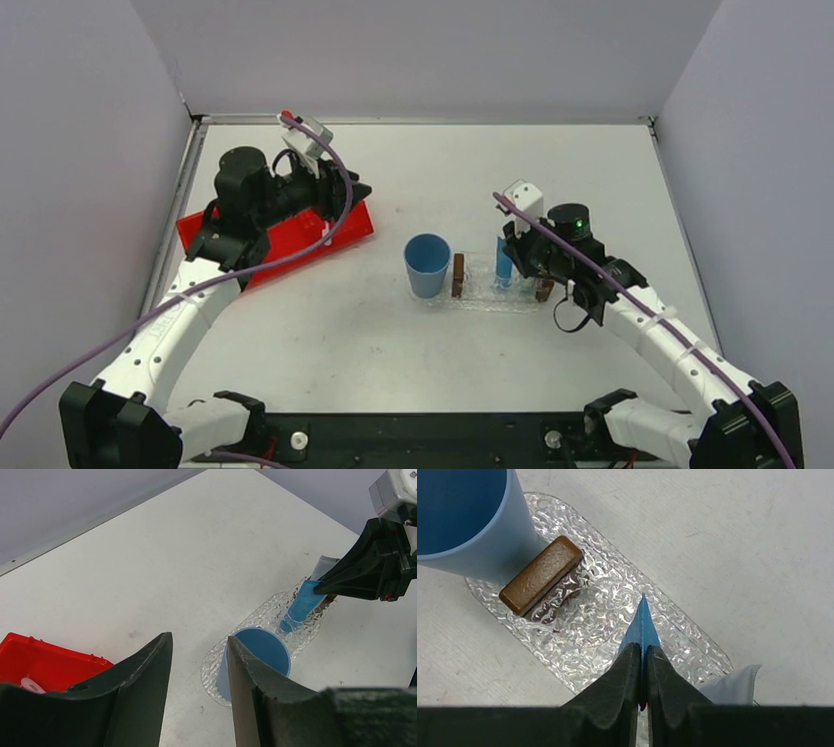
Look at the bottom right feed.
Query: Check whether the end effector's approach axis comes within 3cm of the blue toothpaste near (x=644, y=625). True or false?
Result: True
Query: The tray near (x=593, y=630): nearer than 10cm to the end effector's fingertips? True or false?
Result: False
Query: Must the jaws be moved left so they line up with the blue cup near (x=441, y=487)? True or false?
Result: True
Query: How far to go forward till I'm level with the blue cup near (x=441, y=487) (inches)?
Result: 4.9in
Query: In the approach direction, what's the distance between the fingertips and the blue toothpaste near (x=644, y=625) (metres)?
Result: 0.007m
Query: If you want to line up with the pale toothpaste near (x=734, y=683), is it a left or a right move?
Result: Right
